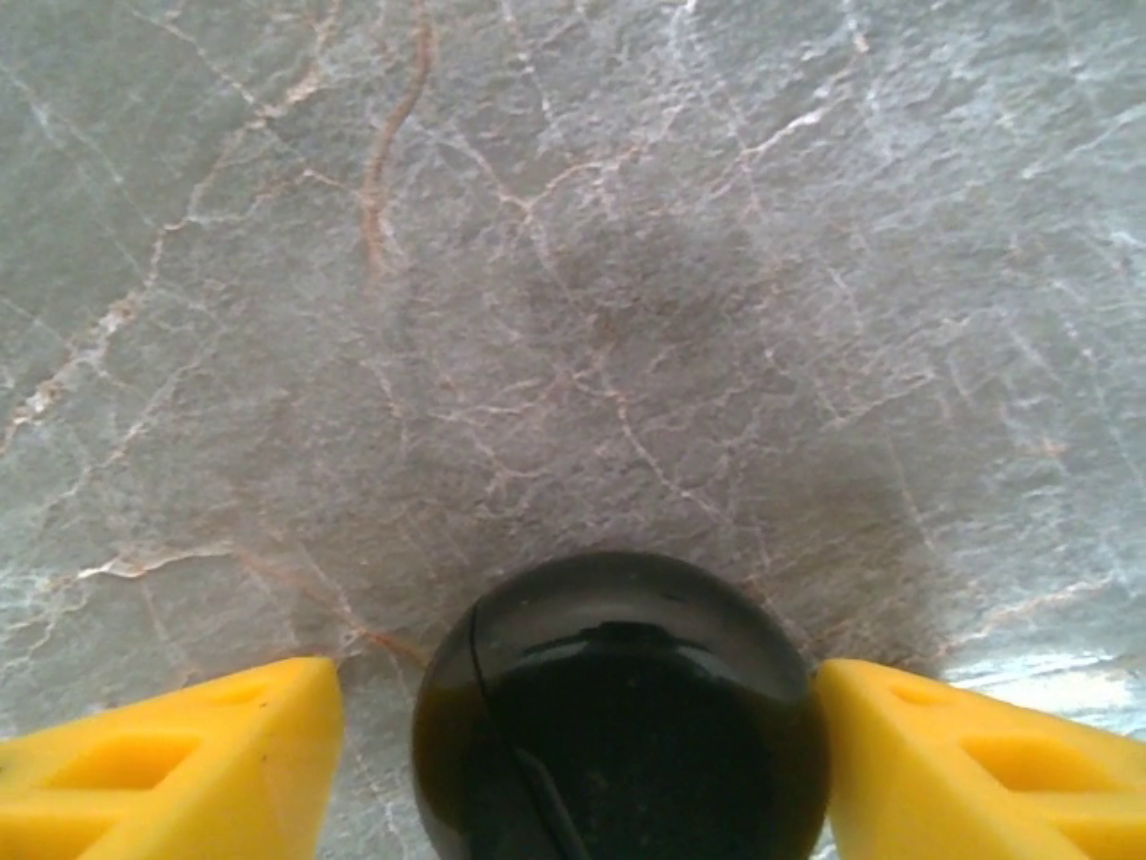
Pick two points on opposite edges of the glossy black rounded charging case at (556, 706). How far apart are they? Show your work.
Real size ≈ 4.5 cm
Opposite edges: (416, 706), (817, 706)
Apparent size = 817 − 416 = 401 px
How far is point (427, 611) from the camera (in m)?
0.10
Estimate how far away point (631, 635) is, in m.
0.07
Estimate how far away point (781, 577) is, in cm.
9.1
